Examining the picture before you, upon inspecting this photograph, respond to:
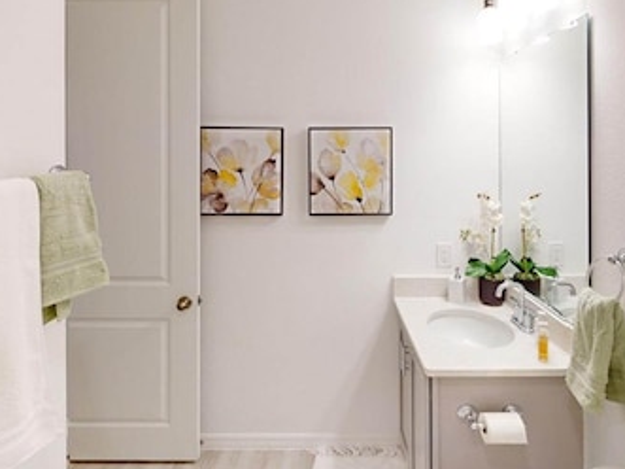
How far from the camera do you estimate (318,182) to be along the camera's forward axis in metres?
3.30

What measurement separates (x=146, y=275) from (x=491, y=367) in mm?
1809

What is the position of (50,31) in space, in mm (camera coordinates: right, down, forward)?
(-629, -488, 1585)

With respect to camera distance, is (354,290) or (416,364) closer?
(416,364)

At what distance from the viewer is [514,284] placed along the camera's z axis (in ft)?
9.14

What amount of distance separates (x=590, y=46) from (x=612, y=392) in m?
1.12

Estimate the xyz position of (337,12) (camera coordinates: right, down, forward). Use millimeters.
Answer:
(128, -1131, 3309)

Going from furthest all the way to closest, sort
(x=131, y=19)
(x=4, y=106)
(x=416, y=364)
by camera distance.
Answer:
(x=131, y=19) > (x=416, y=364) > (x=4, y=106)

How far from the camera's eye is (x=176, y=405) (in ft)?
10.5

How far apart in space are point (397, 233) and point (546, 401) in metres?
1.39

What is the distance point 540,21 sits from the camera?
8.42ft

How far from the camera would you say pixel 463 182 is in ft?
10.9

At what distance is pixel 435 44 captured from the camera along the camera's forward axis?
10.8 ft

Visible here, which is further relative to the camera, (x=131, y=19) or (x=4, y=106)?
(x=131, y=19)

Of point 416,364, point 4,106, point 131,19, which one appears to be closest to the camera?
point 4,106

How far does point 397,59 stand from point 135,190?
1.47m

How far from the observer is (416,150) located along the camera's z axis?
3.31 m

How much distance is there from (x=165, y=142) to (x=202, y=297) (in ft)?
2.65

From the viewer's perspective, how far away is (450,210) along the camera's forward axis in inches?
130

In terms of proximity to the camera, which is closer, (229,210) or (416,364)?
(416,364)

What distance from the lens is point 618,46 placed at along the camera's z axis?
6.21 ft

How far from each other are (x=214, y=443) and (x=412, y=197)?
1632 millimetres

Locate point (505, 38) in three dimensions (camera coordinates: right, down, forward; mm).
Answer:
(938, -950, 3123)
